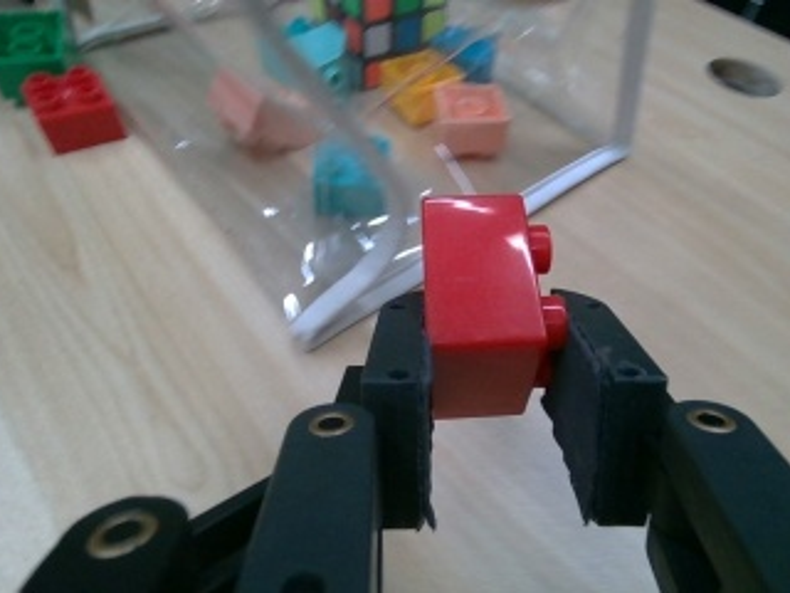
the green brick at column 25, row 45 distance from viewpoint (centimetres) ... 25.6
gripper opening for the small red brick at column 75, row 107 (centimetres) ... 3.1
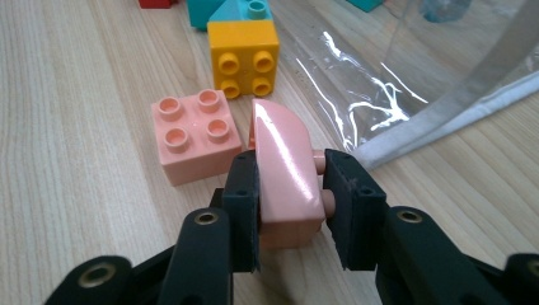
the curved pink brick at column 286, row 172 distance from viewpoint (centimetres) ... 8.6
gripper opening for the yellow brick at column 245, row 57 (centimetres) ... 3.0
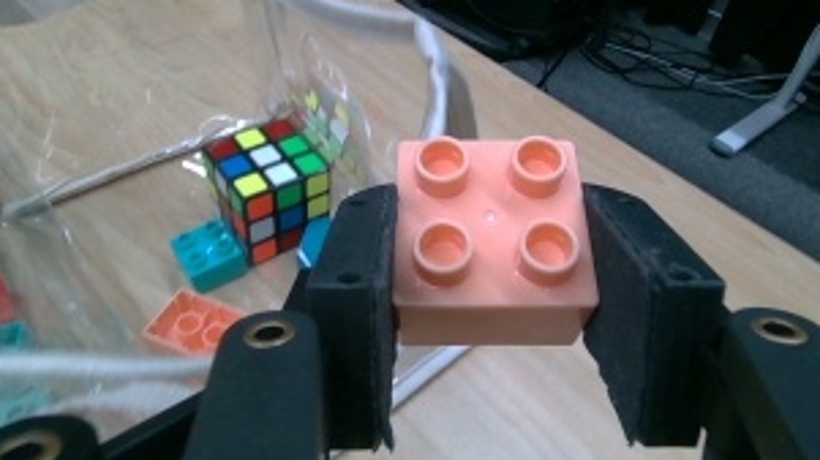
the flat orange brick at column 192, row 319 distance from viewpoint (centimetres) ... 30.4
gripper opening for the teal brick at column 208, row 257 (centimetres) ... 3.3
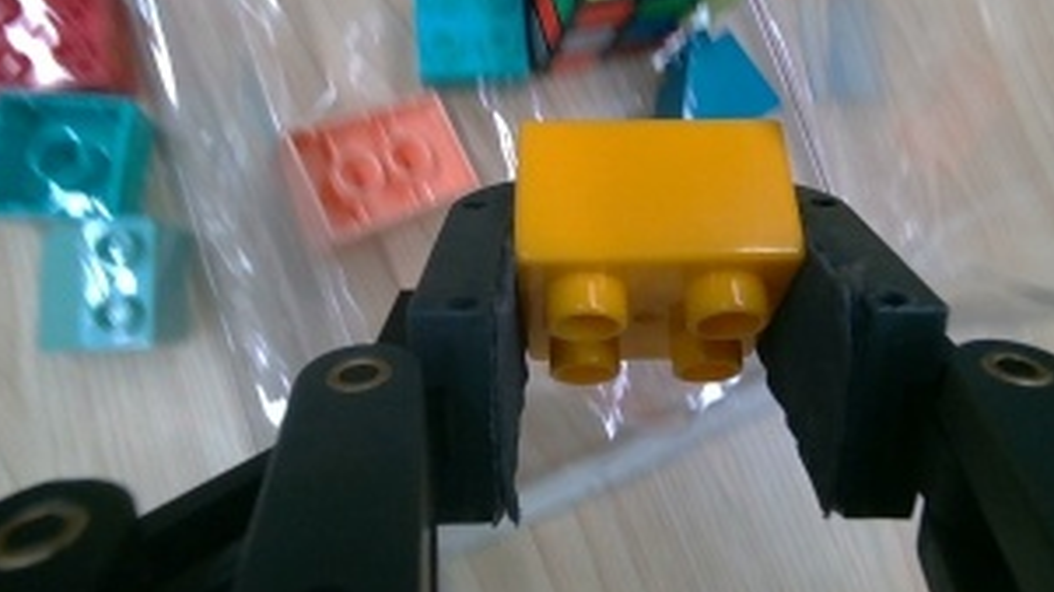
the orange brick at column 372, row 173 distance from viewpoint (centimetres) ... 20.5
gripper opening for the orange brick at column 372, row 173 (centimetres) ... 3.0
